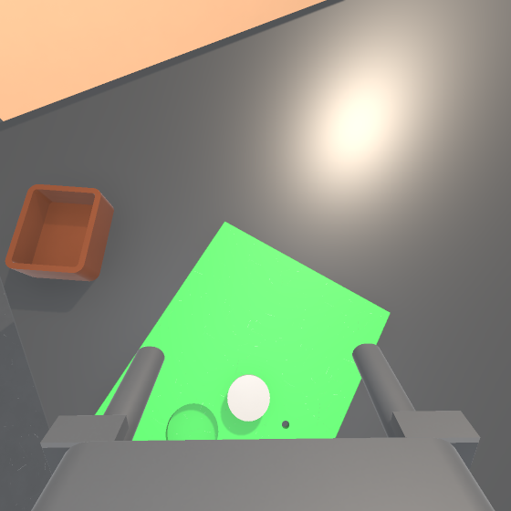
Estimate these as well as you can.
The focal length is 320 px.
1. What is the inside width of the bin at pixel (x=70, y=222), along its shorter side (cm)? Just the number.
5.3
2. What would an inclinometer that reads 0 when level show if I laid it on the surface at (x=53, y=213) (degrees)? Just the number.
0
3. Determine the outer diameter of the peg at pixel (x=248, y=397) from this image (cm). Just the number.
3.1
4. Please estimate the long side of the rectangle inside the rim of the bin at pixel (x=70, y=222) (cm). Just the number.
6.6
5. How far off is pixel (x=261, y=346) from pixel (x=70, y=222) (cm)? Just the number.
20.4
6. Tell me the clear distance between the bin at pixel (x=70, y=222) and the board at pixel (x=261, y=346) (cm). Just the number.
6.9
